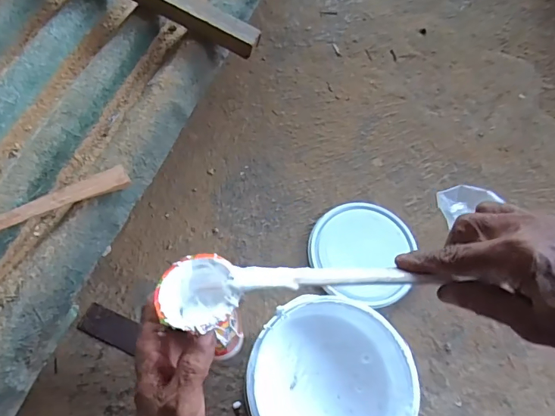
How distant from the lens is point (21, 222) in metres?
0.489

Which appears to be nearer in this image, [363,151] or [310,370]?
[310,370]

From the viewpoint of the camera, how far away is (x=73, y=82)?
56.7cm

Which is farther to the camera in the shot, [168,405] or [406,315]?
[406,315]

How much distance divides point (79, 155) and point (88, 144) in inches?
0.71

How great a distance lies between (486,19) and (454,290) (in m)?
0.834

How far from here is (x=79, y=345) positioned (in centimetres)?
62.5

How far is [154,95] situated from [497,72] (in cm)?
68.9

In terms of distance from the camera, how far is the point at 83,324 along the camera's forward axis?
63.8 centimetres

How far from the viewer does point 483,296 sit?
0.323 m

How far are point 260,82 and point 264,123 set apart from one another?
0.314 feet

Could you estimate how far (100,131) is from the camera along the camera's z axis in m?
0.562

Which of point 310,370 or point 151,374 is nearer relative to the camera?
point 151,374

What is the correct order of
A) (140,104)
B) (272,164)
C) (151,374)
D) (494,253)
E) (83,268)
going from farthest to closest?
(272,164), (140,104), (83,268), (151,374), (494,253)

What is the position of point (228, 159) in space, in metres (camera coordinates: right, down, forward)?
(-0.089, -0.088, 0.776)

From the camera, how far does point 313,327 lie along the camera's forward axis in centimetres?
54.9

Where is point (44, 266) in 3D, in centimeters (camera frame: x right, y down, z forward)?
(-25.9, 6.5, 46.6)

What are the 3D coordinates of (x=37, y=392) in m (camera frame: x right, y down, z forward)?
(-0.335, 0.258, 0.586)

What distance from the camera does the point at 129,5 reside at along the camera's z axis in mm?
638

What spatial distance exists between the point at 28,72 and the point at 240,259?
406 mm

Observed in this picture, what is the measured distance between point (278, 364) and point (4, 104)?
0.473 meters

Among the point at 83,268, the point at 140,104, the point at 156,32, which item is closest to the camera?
the point at 83,268

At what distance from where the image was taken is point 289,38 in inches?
34.81
